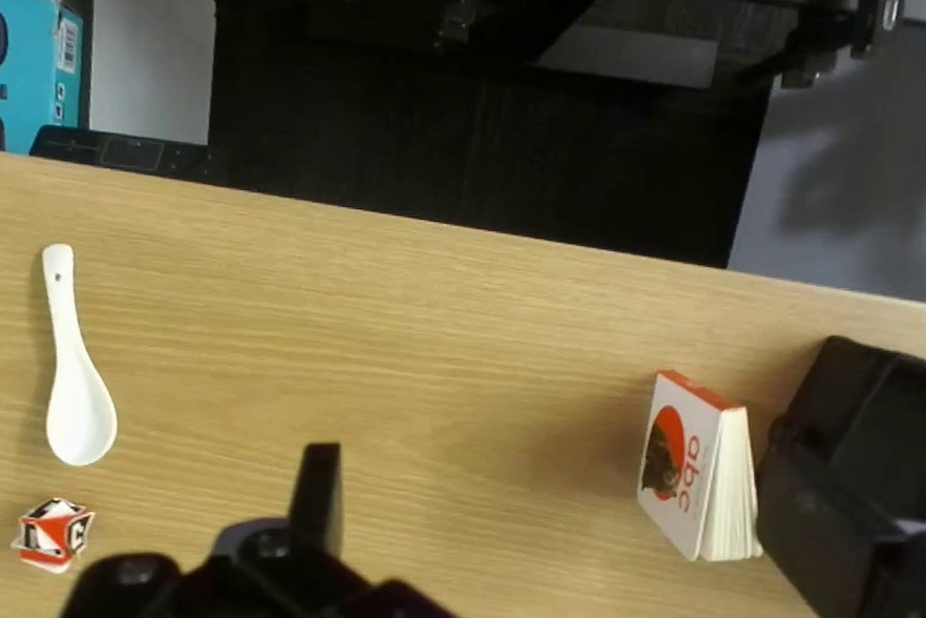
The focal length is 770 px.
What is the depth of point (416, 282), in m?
0.51
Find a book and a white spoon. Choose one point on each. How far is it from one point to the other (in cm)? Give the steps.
Book: at (699, 492), depth ≈ 43.6 cm
White spoon: at (83, 420), depth ≈ 51.4 cm
Difference in the image plane ≈ 38.4 cm
Depth difference = 51.4 - 43.6 = 7.8 cm
Straight-line distance = √(difference in the image plane² + depth difference²) = √(38.4² + 7.8²) = 39.2 cm
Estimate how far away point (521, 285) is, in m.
0.51
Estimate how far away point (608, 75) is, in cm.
121.1
